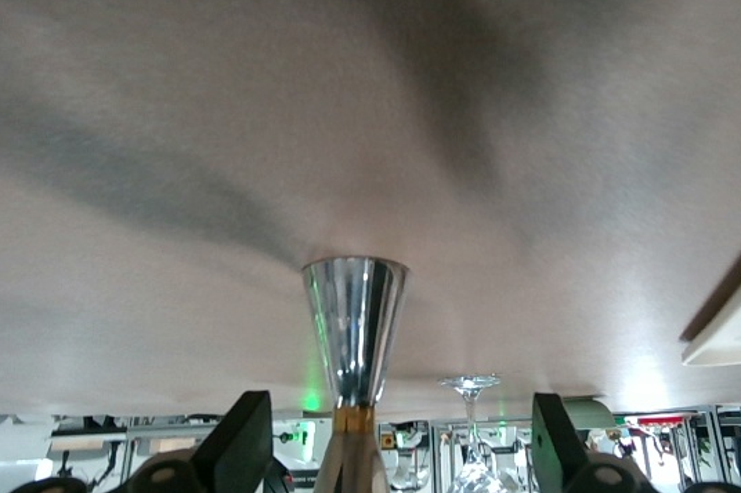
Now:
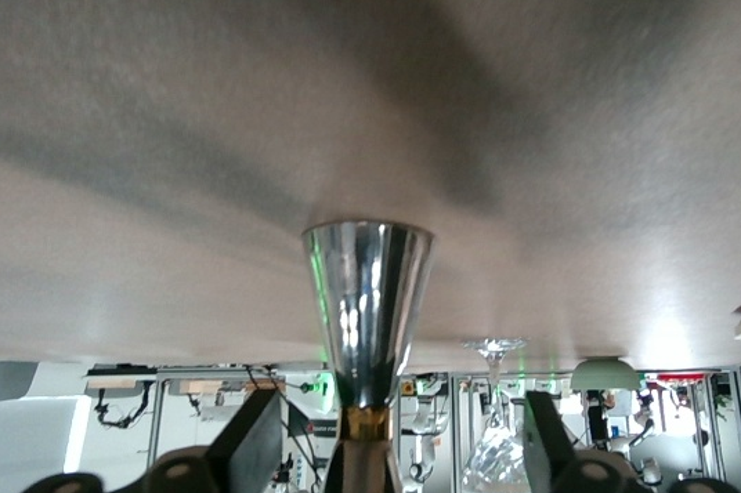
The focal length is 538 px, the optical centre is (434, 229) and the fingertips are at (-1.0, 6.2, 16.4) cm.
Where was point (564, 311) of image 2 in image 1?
[535, 342]
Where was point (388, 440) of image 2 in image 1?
[374, 439]
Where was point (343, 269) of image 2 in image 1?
[335, 297]
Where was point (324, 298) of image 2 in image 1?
[319, 320]
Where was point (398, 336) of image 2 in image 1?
[381, 349]
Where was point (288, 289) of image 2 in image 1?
[279, 325]
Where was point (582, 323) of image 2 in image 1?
[552, 357]
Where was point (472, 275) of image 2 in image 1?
[445, 303]
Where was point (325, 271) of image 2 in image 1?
[321, 298]
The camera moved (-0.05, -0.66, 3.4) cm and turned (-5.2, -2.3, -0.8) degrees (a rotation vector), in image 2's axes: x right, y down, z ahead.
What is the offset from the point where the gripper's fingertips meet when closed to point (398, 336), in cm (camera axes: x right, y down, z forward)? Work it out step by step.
In image 1: (381, 349)
Lens distortion: small
With the camera's turn undone = (381, 349) rotated by (5.2, 2.3, 0.8) degrees = (402, 298)
Parallax in y = 298 − 336 = -38 px
Pixels from centre = 298 − 229 = 69 px
Depth = (focal length × move down − pixels from centre × move ahead) / parallax = (538 × (-0.66) − 69 × 3.4) / (-38) = (-355.08 − 234.6) / (-38) = -589.68 / (-38) = 15.5 cm
Right of the camera = (x − centre x) × depth / focal length = (398 − 434) × 15.5 / 538 = -1.0 cm
Down from the camera = (y − centre y) × depth / focal length = (336 − 229) × 15.5 / 538 = 3.1 cm
From the fingertips = (right, down, depth) − fingertips = (-1.0, 3.1, 15.5) − (-1.0, 6.2, 16.4) = (0.0, -3.1, -0.9) cm
If I closed now, would that point be between the fingertips? no
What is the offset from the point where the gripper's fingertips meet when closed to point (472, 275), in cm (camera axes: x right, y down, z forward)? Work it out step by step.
In image 1: (445, 303)
Lens distortion: small
With the camera's turn undone = (445, 303) rotated by (5.2, 2.3, 0.8) degrees = (466, 254)
Parallax in y = 254 − 275 = -21 px
Pixels from centre = 254 − 229 = 25 px
Depth = (focal length × move down − pixels from centre × move ahead) / parallax = (538 × (-0.66) − 25 × 3.4) / (-21) = (-355.08 − 85) / (-21) = -440.08 / (-21) = 21.0 cm
Right of the camera = (x − centre x) × depth / focal length = (472 − 434) × 21.0 / 538 = 1.5 cm
Down from the camera = (y − centre y) × depth / focal length = (275 − 229) × 21.0 / 538 = 1.8 cm
From the fingertips = (right, down, depth) − fingertips = (1.5, 1.8, 21.0) − (-1.0, 6.2, 16.4) = (2.5, -4.4, 4.6) cm
If I closed now, would that point be between the fingertips? no
